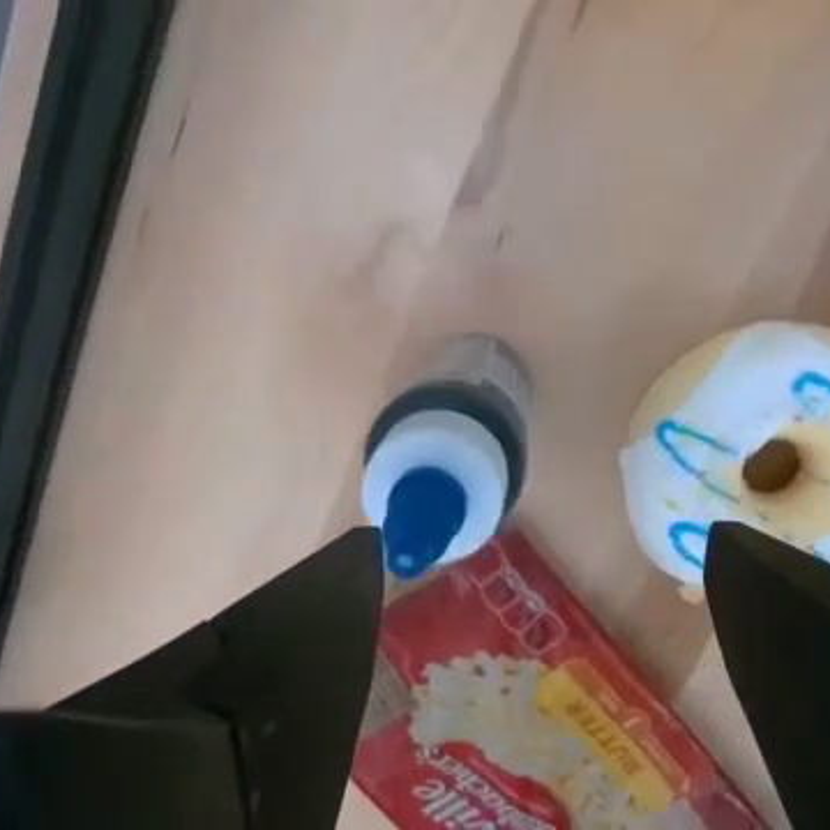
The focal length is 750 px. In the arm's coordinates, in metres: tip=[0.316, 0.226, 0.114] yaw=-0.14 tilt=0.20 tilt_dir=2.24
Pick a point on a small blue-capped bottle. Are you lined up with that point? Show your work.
Small blue-capped bottle: pixel (436, 473)
Where the gripper would land: (581, 401)
Offset right in the picture ~ -0.023 m
Offset up in the picture ~ 0.005 m (measured in the arm's xy plane; from this camera angle, the point appears below the landing spot)
Picture right, in the arm's axes = (cos(yaw), sin(yaw)) = (cos(-0.14), sin(-0.14)) = (0.990, -0.140)
Picture up, in the arm's axes = (-sin(yaw), cos(yaw)) = (0.140, 0.990)
Move = offset right * picture right + offset up * picture up = -0.023 * (0.990, -0.140) + 0.005 * (0.140, 0.990) = (-0.022, 0.008) m
Goal = tip + move = (0.316, 0.226) + (-0.022, 0.008) = (0.294, 0.234) m
Length of the move = sqrt((-0.022)**2 + 0.008**2) = 0.023 m
Lined up (within 0.02 m)? 0.023 >= 0.02, so no
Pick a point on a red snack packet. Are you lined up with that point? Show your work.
Red snack packet: pixel (552, 727)
Where the gripper would land: (581, 401)
Offset right in the picture ~ -0.006 m
Offset up in the picture ~ -0.107 m
Picture right, in the arm's axes = (cos(yaw), sin(yaw)) = (cos(-0.14), sin(-0.14)) = (0.990, -0.140)
Picture up, in the arm's axes = (-sin(yaw), cos(yaw)) = (0.140, 0.990)
Move = offset right * picture right + offset up * picture up = -0.006 * (0.990, -0.140) + (-0.107) * (0.140, 0.990) = (-0.021, -0.105) m
Goal = tip + move = (0.316, 0.226) + (-0.021, -0.105) = (0.295, 0.121) m
Length of the move = sqrt((-0.021)**2 + (-0.105)**2) = 0.107 m
Lined up (within 0.02 m)? 0.107 >= 0.02, so no
